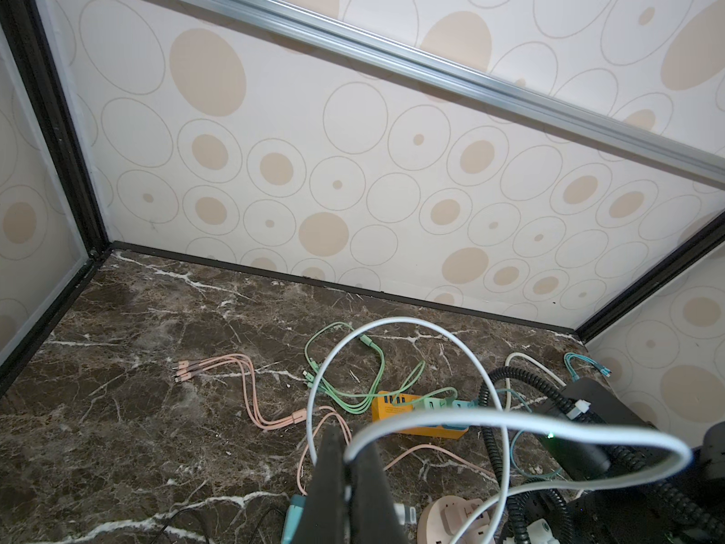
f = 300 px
How far apart, point to point, are the surface at x=434, y=368 and the surface at x=399, y=69?
A: 101 mm B: 221 mm C: 486 mm D: 46 mm
Answer: C
Who's farther from the camera here, the surface at x=108, y=212 or the surface at x=439, y=490?
A: the surface at x=439, y=490 B: the surface at x=108, y=212
Answer: B
Camera distance of the surface at x=94, y=444?
A: 359 mm B: 182 mm
Answer: A
How far off is the surface at x=97, y=99 from the surface at x=439, y=490?
A: 442 mm B: 754 mm
Answer: B
What is the distance between the camera and the surface at x=107, y=506?
A: 150 mm B: 69 mm C: 328 mm D: 717 mm
Answer: C
Next, the distance between the surface at x=94, y=444 and the surface at x=108, y=212.
A: 396 mm B: 234 mm
Answer: A
Say the depth of the surface at x=399, y=69.
A: 204 mm B: 414 mm
Answer: B
Camera-to-surface at x=97, y=99 range?
A: 240 mm B: 792 mm C: 436 mm D: 132 mm
Answer: C
